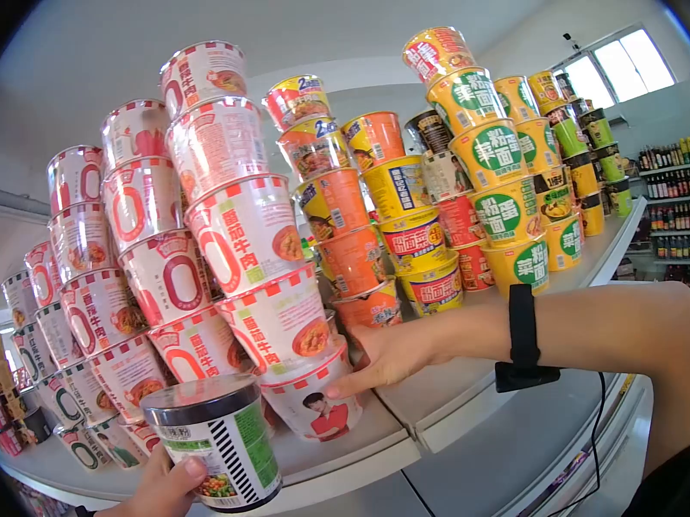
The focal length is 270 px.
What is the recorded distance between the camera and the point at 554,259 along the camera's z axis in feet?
1.45

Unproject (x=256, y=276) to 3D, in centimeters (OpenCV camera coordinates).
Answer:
(-8.8, 1.7, 25.2)

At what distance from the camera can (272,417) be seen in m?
0.33

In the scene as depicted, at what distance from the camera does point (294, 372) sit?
0.910 feet

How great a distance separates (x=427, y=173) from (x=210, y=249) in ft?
1.64

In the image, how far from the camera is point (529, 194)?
37.5 cm

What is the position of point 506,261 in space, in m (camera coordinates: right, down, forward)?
(0.290, 0.004, 0.412)

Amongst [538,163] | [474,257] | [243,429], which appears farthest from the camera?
[474,257]

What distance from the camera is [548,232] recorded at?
449mm

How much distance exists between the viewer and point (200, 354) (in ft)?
0.92

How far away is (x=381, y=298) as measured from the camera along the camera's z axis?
1.538 feet

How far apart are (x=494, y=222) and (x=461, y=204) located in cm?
13.2

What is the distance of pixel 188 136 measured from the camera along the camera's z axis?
9.04 inches

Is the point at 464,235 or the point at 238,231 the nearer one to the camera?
the point at 238,231

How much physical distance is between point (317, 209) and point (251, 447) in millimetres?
380

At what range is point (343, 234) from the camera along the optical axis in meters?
0.47

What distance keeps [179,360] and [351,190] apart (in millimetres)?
397

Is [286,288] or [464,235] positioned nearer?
[286,288]

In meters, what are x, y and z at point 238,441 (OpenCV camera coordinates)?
(-0.081, 0.137, 0.153)

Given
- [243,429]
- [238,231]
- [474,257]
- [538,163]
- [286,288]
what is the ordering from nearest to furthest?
[243,429]
[238,231]
[286,288]
[538,163]
[474,257]

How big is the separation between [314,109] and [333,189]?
172 mm

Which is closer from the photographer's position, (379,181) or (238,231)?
(238,231)

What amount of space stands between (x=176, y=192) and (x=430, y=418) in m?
0.42
